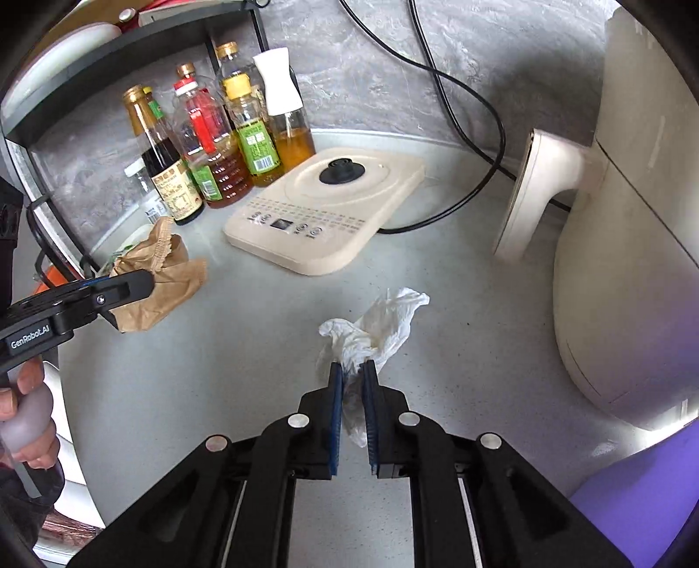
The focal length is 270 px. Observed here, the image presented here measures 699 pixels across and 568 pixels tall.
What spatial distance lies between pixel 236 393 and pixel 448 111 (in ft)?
1.163

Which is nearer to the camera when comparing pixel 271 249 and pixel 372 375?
pixel 372 375

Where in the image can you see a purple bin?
[634,503]

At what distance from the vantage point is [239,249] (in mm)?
290

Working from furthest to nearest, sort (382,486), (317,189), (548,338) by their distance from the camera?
(317,189) > (548,338) > (382,486)

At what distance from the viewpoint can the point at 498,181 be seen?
263 mm

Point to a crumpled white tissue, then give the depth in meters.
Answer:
(380, 323), 0.128 meters

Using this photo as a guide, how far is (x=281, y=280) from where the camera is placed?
24.7 cm

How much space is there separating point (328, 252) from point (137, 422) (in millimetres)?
240

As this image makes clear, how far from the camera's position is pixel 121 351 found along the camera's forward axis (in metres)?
0.227

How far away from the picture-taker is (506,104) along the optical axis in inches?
7.82

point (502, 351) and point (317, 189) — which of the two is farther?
point (317, 189)

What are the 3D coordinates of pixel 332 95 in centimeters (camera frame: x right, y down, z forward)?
(-2.5, -30.1, 31.4)

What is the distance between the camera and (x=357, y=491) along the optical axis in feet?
0.432

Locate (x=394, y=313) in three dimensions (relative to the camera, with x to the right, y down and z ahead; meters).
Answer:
(0.021, 0.007, 0.126)

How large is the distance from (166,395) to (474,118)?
1.417 feet

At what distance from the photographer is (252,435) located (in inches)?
6.37

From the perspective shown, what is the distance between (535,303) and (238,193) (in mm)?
406

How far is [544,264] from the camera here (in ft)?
0.677
